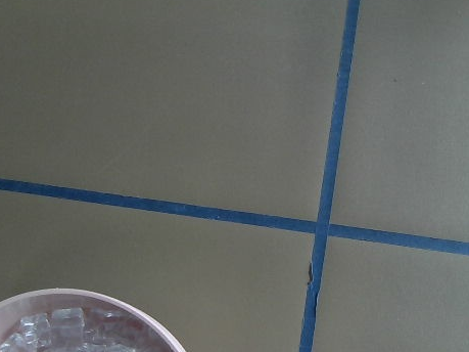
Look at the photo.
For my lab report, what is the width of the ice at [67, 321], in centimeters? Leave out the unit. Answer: 2.3
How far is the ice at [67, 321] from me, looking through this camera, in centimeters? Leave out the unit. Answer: 35.1
